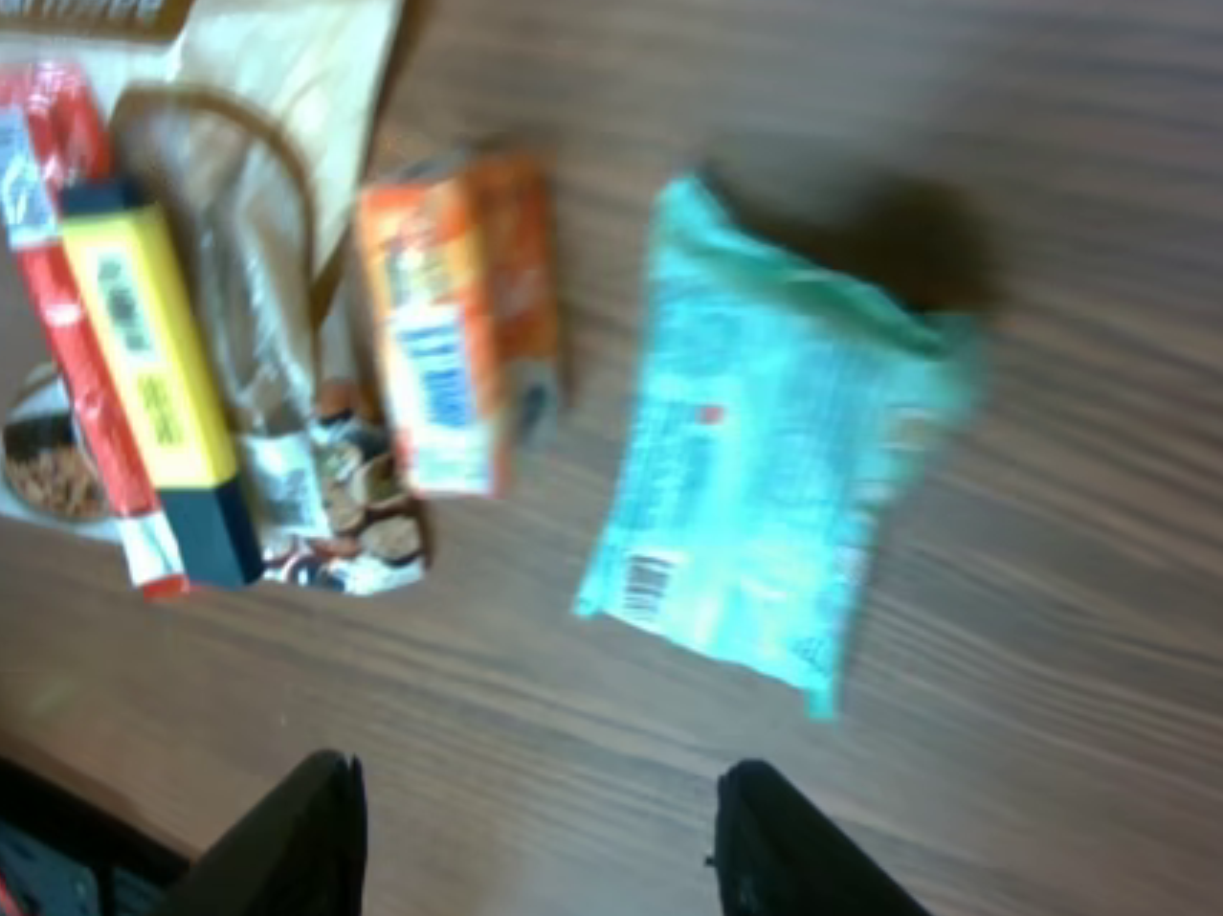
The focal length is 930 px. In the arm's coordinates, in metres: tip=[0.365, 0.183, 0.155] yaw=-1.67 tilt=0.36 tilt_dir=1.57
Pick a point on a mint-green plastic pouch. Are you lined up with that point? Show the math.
Mint-green plastic pouch: pixel (808, 383)
Spot straight below the gripper: (765, 368)
Gap right in the image ≈ 0.010 m
Gap up in the image ≈ -0.002 m
Image right, in the arm's axes = (cos(yaw), sin(yaw)) = (cos(-1.67), sin(-1.67)) = (-0.099, -0.995)
Image up, in the arm's axes = (-sin(yaw), cos(yaw)) = (0.995, -0.099)
Move = gap right × image right + gap up × image up = 0.010 × (-0.099, -0.995) + (-0.002) × (0.995, -0.099) = (-0.003, -0.010) m
Goal = tip + move = (0.365, 0.183) + (-0.003, -0.010) = (0.362, 0.173) m
Length of the move = √((-0.003)² + (-0.010)²) = 0.010 m
Lined up (within 0.02 m)? 0.010 < 0.02, so yes
